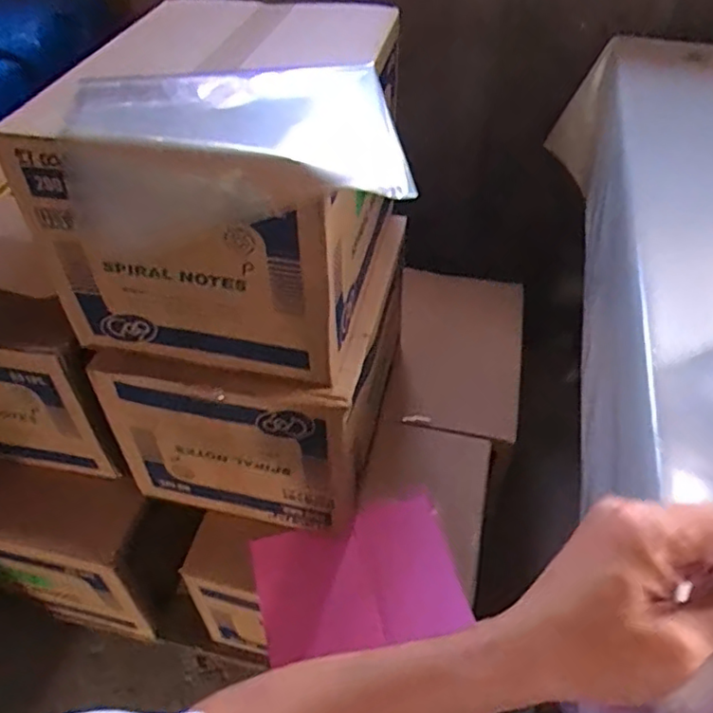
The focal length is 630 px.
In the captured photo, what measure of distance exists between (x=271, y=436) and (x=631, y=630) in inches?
22.71

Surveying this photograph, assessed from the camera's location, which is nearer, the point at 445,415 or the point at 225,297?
the point at 225,297

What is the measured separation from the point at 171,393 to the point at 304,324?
0.201 metres

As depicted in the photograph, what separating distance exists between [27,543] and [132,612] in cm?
19.8

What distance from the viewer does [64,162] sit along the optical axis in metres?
0.573

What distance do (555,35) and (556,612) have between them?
1.240 m

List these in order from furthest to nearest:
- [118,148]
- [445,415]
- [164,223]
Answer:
[445,415] > [164,223] > [118,148]

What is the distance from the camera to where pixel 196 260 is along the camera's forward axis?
2.074 ft

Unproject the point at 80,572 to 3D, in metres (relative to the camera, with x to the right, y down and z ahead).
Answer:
(-0.408, 0.318, 0.930)

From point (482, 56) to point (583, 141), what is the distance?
273mm

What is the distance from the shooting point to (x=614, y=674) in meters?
0.239

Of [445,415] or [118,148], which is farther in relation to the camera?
[445,415]

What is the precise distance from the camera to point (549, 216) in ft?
3.991

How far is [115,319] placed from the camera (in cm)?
72.8

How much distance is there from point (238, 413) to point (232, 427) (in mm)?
27

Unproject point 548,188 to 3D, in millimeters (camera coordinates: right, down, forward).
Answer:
(366, -321, 1191)

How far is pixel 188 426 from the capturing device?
31.35 inches

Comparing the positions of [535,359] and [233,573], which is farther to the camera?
[535,359]

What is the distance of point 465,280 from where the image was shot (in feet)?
4.153

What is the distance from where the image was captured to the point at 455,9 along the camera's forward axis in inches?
47.61

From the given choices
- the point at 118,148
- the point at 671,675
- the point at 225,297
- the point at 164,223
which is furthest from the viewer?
the point at 225,297

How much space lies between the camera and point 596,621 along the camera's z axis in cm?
24.3

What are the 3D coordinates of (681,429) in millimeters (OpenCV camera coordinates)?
(304, 68, 597)
